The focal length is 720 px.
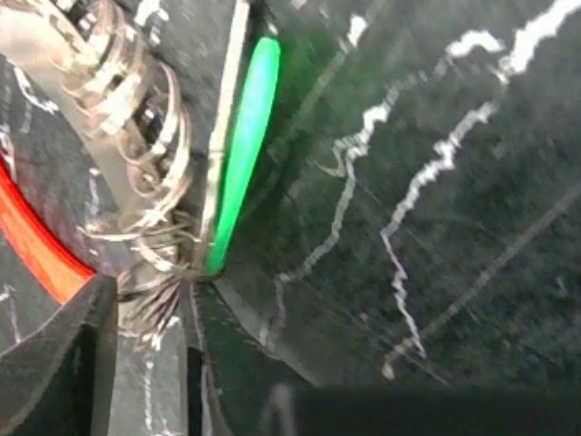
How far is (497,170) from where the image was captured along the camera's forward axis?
0.104 metres

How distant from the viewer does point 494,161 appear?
0.342 feet

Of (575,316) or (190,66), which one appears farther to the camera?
(190,66)

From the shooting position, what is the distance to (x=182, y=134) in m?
0.152

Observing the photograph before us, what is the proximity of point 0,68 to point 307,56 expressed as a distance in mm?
129

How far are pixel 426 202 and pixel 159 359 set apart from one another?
0.101 metres

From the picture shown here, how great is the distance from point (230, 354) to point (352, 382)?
47 mm

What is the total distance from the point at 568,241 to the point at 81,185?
0.133 meters

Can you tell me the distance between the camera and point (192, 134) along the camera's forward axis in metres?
0.151

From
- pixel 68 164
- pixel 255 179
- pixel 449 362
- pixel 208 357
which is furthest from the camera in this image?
pixel 68 164

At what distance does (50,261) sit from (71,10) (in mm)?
80

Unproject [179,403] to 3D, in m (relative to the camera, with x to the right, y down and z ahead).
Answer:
(-0.029, 0.049, 0.186)

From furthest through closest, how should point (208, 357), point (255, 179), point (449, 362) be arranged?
point (255, 179) → point (449, 362) → point (208, 357)

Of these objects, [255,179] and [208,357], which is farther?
[255,179]

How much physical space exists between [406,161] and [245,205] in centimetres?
4.1

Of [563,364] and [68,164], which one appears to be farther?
[68,164]

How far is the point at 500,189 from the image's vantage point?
105 mm

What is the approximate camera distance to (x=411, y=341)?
124 mm

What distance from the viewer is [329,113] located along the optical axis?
4.84 inches

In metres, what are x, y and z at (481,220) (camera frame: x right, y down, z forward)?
(0.027, 0.000, 0.109)

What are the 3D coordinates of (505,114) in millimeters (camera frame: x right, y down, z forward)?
(28, -14, 101)

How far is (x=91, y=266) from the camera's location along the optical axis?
0.667 ft

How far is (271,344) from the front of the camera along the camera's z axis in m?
0.152
